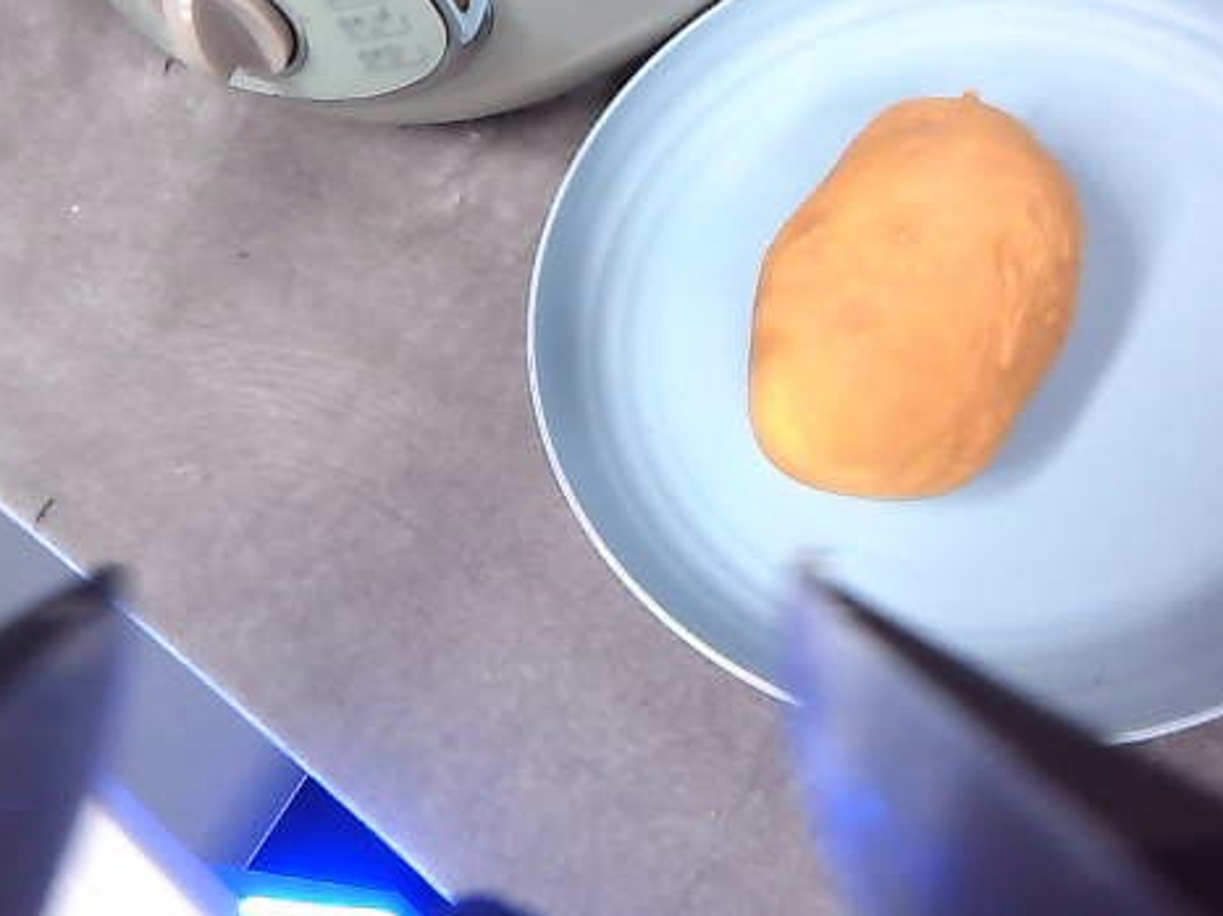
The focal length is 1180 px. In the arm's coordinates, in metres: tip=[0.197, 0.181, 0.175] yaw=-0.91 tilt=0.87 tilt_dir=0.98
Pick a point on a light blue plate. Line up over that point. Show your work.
Light blue plate: pixel (1100, 568)
Going straight down, the gripper lands at: (691, 766)
Gap right in the image ≈ 0.091 m
Gap up in the image ≈ 0.038 m
Image right, in the arm's axes = (cos(yaw), sin(yaw)) = (cos(-0.91), sin(-0.91)) = (0.614, -0.790)
Image up, in the arm's axes = (-sin(yaw), cos(yaw)) = (0.790, 0.614)
Move = gap right × image right + gap up × image up = 0.091 × (0.614, -0.790) + 0.038 × (0.790, 0.614) = (0.086, -0.049) m
Target = tip + move = (0.197, 0.181) + (0.086, -0.049) = (0.283, 0.132) m
Distance to move = √(0.086² + (-0.049)²) = 0.099 m
Lined up before the move (within 0.02 m)? 0.099 ≥ 0.02, so no
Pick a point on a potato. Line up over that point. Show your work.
Potato: pixel (914, 311)
Going straight down, the gripper lands at: (691, 766)
Gap right in the image ≈ 0.060 m
Gap up in the image ≈ 0.077 m
Image right, in the arm's axes = (cos(yaw), sin(yaw)) = (cos(-0.91), sin(-0.91)) = (0.614, -0.790)
Image up, in the arm's axes = (-sin(yaw), cos(yaw)) = (0.790, 0.614)
Move = gap right × image right + gap up × image up = 0.060 × (0.614, -0.790) + 0.077 × (0.790, 0.614) = (0.098, 0.000) m
Target = tip + move = (0.197, 0.181) + (0.098, 0.000) = (0.295, 0.181) m
Distance to move = √(0.098² + 0.000²) = 0.098 m
Lined up before the move (within 0.02 m)? 0.098 ≥ 0.02, so no
